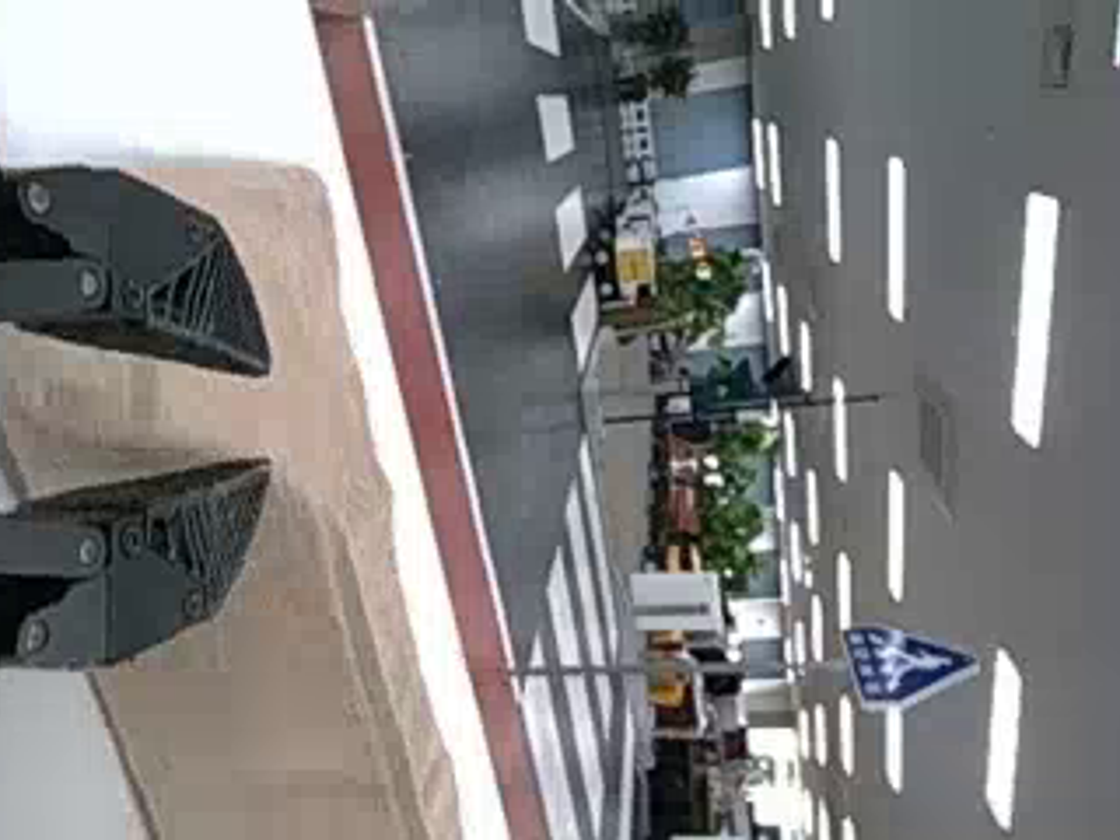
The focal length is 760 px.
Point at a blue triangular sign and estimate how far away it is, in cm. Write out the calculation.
Location: (904, 670)
Endpoints: (852, 668), (978, 668)
Size in the image = 978 - 852 = 126 px
True size ≈ 48.8 cm
Depth = focal length × true size / size in the image = 760 × 48.8 / 126 = 294.3 cm
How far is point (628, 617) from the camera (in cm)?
774.6
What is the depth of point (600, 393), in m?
7.206
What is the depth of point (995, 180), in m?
4.032
